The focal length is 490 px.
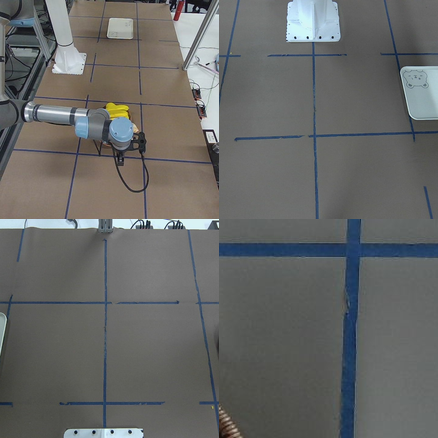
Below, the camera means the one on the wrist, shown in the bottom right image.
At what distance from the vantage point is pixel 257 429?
36.5 centimetres

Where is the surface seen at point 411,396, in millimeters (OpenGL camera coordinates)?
(59, -49, -347)

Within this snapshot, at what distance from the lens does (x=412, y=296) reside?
349 millimetres

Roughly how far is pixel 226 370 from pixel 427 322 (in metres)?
0.154

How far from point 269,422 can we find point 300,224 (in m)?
0.149

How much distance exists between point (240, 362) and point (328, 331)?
71mm

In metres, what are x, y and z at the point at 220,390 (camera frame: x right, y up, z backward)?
(-0.081, -0.047, -0.371)

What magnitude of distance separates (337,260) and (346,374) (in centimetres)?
8.4

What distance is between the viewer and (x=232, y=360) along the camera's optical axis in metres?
0.370

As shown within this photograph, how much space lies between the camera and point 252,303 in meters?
0.369

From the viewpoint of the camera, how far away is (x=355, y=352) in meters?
0.355

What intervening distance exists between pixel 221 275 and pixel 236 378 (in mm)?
79

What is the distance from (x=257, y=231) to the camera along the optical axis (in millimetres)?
370

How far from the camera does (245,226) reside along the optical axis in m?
0.371

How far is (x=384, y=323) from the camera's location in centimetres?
35.1

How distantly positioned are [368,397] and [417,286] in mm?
87

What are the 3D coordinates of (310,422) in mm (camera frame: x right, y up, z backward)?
(-14, -70, -359)

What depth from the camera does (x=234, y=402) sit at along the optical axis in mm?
369
